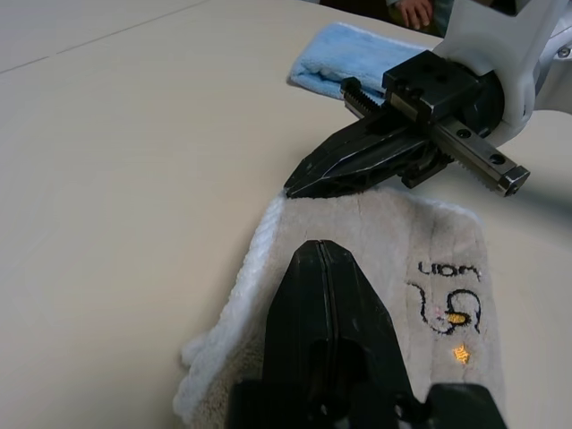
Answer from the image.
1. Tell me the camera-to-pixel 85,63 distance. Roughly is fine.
13 in
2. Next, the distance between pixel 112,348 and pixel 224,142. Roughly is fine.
7 in
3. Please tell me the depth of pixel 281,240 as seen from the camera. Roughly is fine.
6 in
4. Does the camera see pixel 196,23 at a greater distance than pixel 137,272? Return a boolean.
true
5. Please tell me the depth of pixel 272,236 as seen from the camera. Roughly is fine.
6 in
